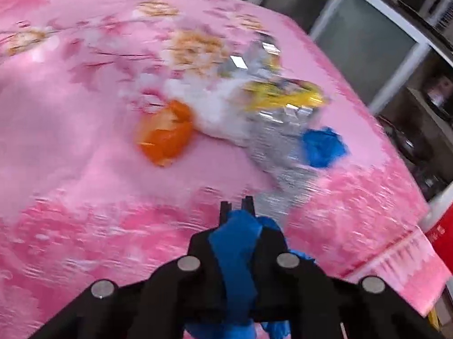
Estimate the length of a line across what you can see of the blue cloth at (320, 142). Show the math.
Real size ≈ 4.7 cm
Edges: (314, 130), (331, 164)
Size in pixels = √((331 - 314)² + (164 - 130)²) = 38 px
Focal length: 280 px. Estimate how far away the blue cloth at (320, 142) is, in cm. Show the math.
Distance = focal length · real size / size in pixels = 280 · 4.7 / 38 = 34.6 cm
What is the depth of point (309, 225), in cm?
26.0
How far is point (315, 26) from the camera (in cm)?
147.0
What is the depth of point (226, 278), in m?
0.08
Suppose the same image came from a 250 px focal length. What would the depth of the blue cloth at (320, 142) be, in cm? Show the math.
Distance = focal length · real size / size in pixels = 250 · 4.7 / 38 = 30.9 cm
